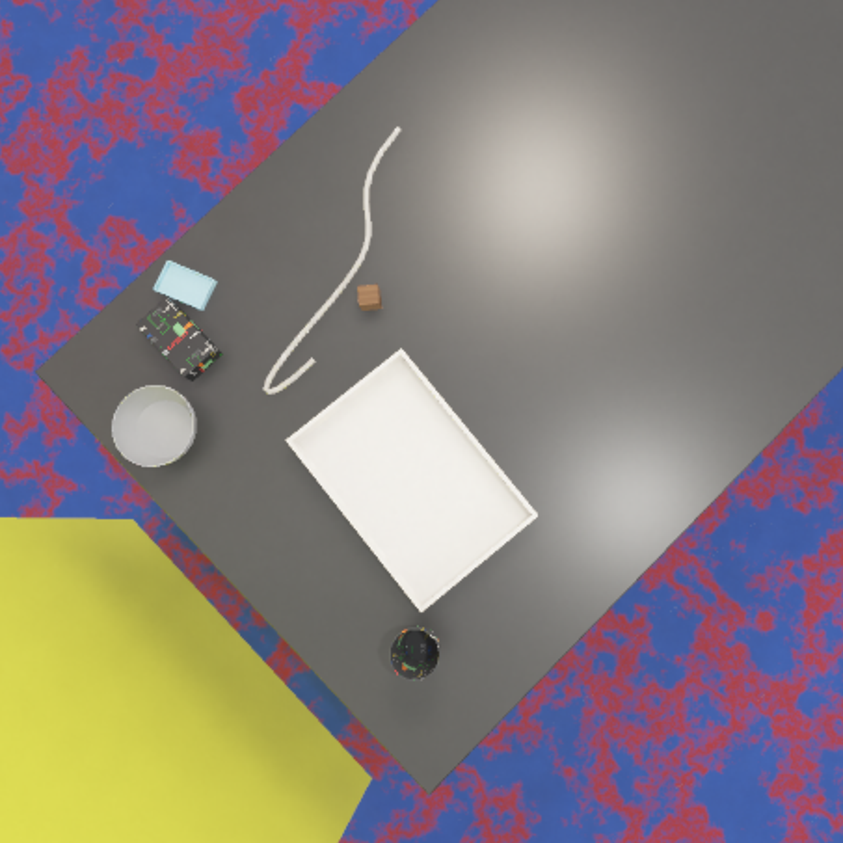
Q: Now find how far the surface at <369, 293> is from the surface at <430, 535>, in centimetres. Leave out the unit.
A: 30.5
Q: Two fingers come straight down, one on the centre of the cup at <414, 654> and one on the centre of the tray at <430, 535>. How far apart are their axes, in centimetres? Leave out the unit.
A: 19.6
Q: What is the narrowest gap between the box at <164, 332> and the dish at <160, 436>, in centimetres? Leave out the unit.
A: 1.9
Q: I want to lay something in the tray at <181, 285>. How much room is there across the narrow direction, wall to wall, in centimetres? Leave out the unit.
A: 3.8
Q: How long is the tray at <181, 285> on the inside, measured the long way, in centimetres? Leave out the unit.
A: 6.2
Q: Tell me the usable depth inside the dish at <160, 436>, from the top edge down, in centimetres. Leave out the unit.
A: 3.2
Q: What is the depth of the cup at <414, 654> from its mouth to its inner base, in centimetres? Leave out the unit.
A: 6.9
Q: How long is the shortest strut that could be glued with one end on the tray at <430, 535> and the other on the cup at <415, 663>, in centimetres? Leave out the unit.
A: 1.6
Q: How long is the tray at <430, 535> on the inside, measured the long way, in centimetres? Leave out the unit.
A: 25.0
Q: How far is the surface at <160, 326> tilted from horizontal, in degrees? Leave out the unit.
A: 0
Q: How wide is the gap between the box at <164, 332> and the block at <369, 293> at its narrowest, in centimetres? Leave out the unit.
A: 18.2
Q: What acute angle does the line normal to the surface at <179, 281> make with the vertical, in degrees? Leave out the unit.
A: 1
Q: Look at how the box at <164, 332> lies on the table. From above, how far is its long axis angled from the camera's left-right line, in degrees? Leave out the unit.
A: 47
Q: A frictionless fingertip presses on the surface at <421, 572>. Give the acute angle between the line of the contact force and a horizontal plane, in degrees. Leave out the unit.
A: 90
